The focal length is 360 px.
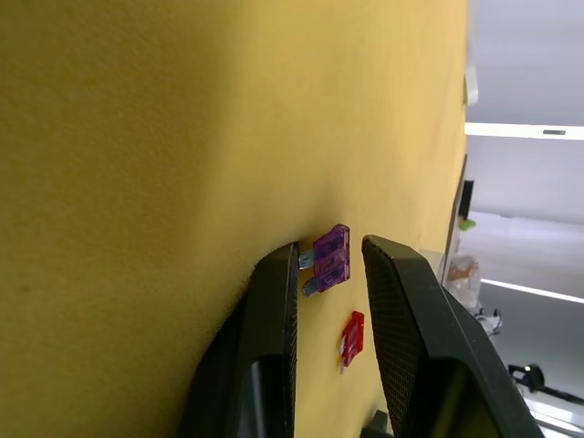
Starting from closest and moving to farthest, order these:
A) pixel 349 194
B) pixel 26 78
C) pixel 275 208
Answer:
1. pixel 26 78
2. pixel 275 208
3. pixel 349 194

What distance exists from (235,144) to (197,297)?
3.0 centimetres

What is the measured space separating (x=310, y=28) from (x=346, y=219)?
6.2cm

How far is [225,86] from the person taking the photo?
6.5 cm

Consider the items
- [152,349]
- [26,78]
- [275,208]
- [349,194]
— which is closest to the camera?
[26,78]

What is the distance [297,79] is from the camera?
0.086 metres

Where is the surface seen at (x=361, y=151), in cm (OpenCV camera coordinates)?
(2.6, -2.4, 13.0)

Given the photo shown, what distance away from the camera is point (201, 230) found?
65mm

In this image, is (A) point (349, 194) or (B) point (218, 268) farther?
(A) point (349, 194)

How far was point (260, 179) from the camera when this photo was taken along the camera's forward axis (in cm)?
7.9

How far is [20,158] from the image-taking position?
0.038m

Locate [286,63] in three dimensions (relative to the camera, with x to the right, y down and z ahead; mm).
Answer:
(-1, -35, 81)

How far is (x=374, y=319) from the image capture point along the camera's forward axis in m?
0.091

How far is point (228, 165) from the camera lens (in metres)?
0.069

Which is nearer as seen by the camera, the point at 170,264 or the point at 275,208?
the point at 170,264

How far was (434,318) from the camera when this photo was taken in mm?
61

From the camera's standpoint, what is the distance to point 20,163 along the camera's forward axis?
3.8cm

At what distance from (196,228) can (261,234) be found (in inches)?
0.83

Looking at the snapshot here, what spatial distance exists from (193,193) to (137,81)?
20 mm

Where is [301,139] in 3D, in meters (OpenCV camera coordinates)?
(0.003, -0.020, 0.092)

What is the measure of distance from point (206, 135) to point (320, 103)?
0.045m

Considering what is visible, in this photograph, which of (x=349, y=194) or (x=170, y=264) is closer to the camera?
(x=170, y=264)

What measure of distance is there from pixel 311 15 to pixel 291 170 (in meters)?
0.039
